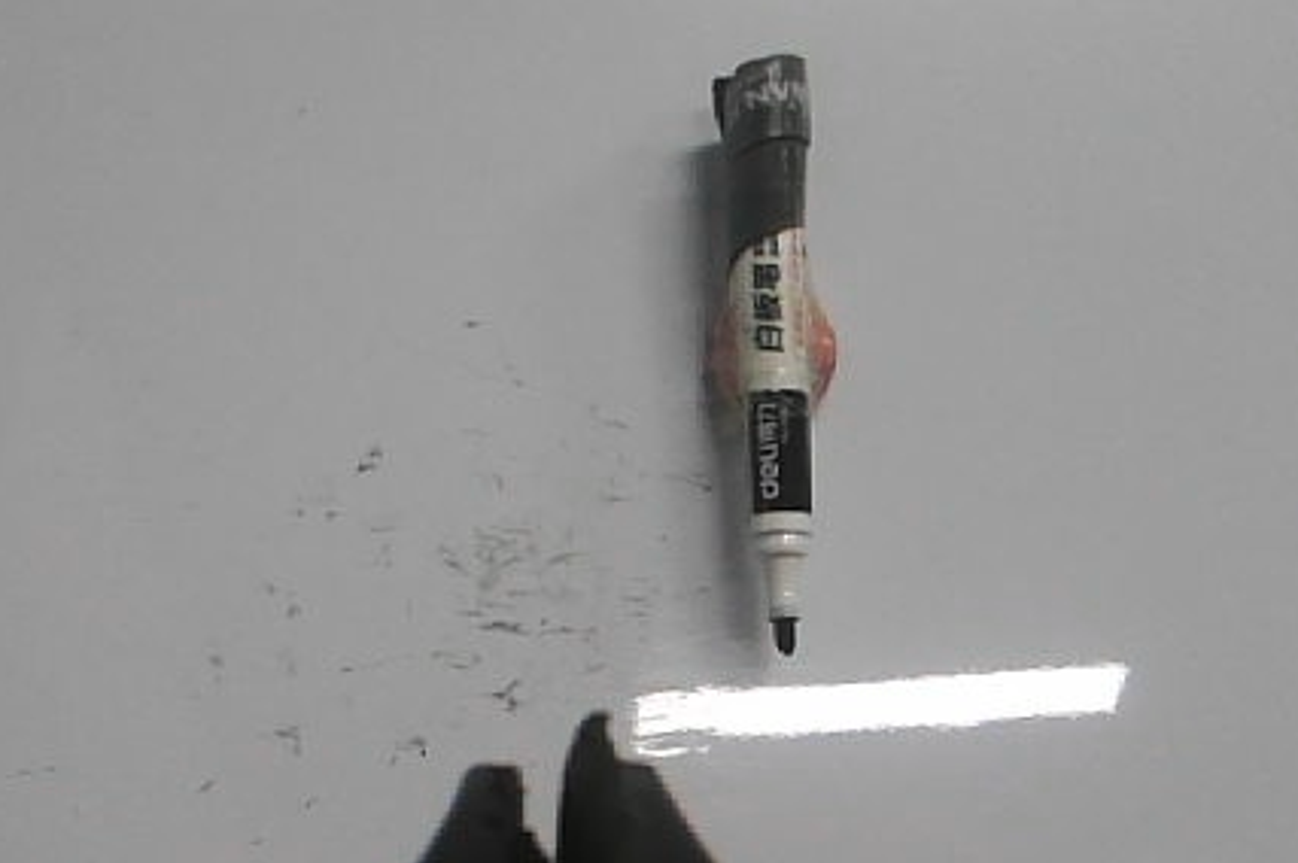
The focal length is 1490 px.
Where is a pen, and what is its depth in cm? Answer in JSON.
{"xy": [770, 341], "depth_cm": 33.4}
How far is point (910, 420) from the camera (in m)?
0.357
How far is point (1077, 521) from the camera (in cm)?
35.3
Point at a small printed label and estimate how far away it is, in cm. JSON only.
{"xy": [779, 414], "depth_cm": 33.0}
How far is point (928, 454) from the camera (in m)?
0.356
